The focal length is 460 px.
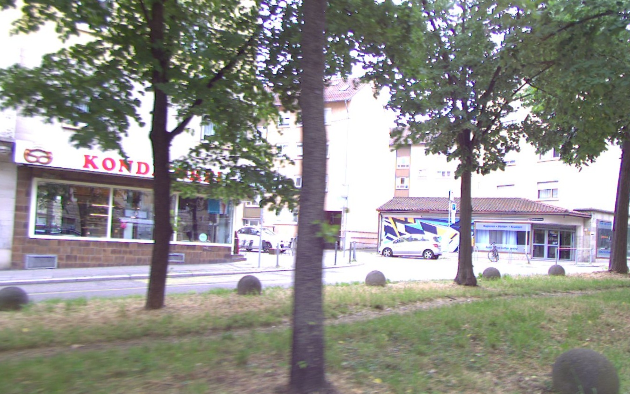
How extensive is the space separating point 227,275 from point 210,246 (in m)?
3.98

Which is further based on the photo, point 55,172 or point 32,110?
point 55,172

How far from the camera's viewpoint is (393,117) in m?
7.24

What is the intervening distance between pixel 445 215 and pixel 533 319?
2921cm

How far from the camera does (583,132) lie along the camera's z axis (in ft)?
26.2

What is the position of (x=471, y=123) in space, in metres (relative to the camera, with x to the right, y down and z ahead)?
(3.41, -1.53, 10.16)

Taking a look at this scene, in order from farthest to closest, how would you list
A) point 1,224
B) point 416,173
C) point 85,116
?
point 416,173, point 1,224, point 85,116

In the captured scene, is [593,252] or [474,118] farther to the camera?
[593,252]

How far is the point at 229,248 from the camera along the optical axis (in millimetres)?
18417

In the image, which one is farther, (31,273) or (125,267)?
(125,267)

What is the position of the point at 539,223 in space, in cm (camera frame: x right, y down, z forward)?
(1907, 217, 3901)

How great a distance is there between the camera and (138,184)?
667 inches

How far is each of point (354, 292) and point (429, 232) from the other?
27569mm

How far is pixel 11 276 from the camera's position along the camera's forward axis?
43.5 feet

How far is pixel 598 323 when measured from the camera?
6.19m

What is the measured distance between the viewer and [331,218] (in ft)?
11.8

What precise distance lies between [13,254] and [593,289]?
54.3 ft

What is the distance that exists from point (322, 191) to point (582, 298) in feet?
22.9

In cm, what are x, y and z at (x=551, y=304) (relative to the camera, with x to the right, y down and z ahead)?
(400, 175, 766)

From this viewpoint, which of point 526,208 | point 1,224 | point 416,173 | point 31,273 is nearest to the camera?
point 31,273

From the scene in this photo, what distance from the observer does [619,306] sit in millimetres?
7477

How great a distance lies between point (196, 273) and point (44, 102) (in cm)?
975

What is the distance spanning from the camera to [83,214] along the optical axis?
793 inches
